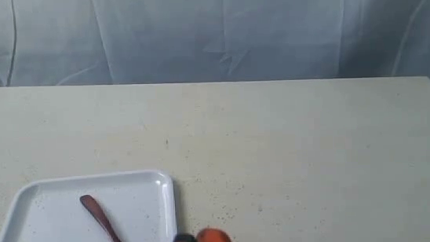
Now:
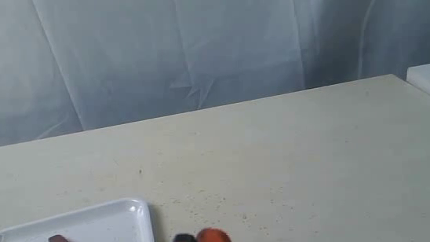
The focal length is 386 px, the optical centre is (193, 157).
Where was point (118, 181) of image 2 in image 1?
[145, 148]
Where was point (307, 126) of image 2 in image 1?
[333, 121]
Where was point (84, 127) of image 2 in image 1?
[113, 78]
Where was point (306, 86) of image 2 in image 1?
[340, 73]
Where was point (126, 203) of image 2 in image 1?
[152, 175]
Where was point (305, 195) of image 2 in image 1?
[319, 197]
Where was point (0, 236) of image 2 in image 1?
[36, 186]
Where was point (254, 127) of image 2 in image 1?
[281, 113]
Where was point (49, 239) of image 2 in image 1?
[80, 198]
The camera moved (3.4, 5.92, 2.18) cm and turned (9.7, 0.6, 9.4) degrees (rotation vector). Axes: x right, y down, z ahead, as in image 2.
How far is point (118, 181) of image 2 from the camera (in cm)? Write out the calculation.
Same point in image 1: (145, 148)
Lens distortion: small
Corrected for the turn = (145, 148) rotated by (-9.7, -0.6, -9.4) degrees = (145, 222)
Shift in y = 222 − 181 = 41 px
Pixels from centre = 222 − 157 = 65 px
Depth = (focal length × move down − pixels from centre × move ahead) / shift = (386 × 5.92 − 65 × 2.18) / 41 = (2285.12 − 141.7) / 41 = 2143.42 / 41 = 52.3 cm
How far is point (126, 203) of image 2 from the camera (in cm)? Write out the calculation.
Same point in image 1: (152, 175)
Lens distortion: small
Corrected for the turn = (152, 175) rotated by (-9.7, -0.6, -9.4) degrees = (156, 248)
Shift in y = 248 − 203 = 45 px
Pixels from centre = 248 − 157 = 91 px
Depth = (focal length × move down − pixels from centre × move ahead) / shift = (386 × 5.92 − 91 × 2.18) / 45 = (2285.12 − 198.38) / 45 = 2086.74 / 45 = 46.4 cm
